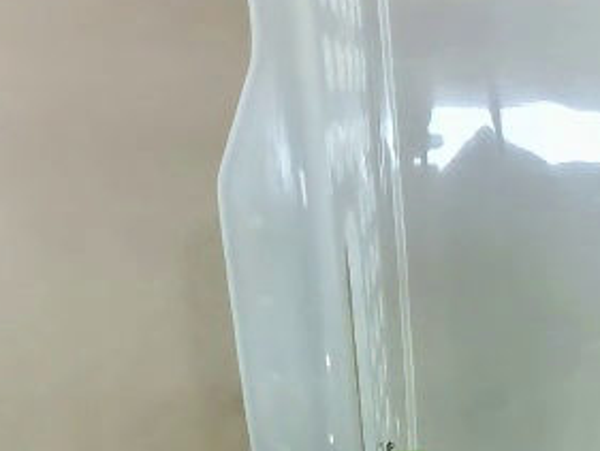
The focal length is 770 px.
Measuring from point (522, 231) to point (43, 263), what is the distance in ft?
0.388

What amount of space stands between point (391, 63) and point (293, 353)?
8.8 centimetres

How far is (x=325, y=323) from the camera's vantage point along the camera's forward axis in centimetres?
9.0

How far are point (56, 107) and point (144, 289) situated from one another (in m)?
0.050

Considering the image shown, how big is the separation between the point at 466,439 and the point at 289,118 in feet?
0.377

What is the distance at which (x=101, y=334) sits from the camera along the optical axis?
0.194 meters

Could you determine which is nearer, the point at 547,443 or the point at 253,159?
the point at 253,159

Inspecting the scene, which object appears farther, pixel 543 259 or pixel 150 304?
pixel 150 304

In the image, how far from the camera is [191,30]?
174 millimetres

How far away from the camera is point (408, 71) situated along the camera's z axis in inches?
6.25

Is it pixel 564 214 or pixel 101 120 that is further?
pixel 101 120

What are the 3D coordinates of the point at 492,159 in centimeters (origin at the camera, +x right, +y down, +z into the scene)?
(4.0, -1.4, 15.9)

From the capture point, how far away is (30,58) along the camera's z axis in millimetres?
181

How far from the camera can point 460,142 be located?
16.0 centimetres

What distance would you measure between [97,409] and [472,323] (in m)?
0.102

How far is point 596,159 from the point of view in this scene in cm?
15.5

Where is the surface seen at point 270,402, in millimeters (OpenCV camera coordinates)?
(-4, 20, 88)

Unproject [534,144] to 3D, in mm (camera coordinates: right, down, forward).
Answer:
(49, -17, 156)

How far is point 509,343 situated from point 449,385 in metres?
0.017

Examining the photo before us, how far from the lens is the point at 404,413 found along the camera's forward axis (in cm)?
17.4

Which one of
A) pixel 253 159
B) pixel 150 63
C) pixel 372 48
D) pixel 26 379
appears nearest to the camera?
pixel 253 159

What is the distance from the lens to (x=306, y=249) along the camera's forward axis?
8.7 centimetres

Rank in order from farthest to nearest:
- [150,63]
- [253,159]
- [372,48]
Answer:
[150,63], [372,48], [253,159]
